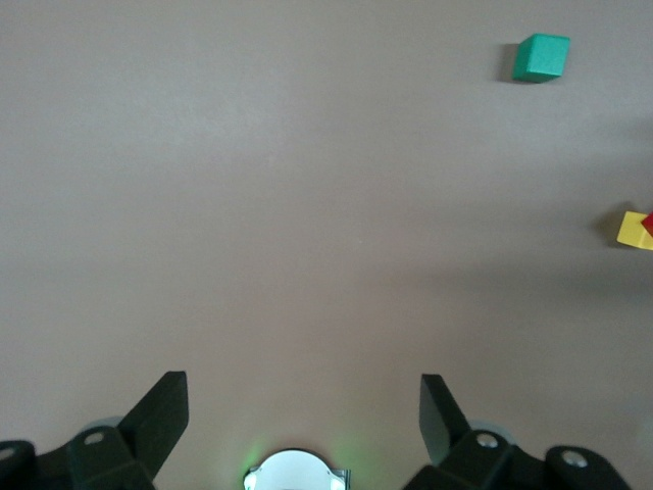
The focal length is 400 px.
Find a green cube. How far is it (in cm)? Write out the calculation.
Location: (542, 57)
Opposite edges: (515, 55), (566, 62)
Apparent size = √((566 - 515)² + (62 - 55)²) = 51 px
Real size ≈ 6.7 cm
Distance = focal length × real size / apparent size = 400 × 6.7 / 51 = 52.5 cm
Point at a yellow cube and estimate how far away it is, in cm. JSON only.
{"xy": [635, 231], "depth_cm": 59.9}
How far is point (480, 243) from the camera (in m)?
0.63
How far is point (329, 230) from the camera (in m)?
0.64
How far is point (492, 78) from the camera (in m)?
0.58
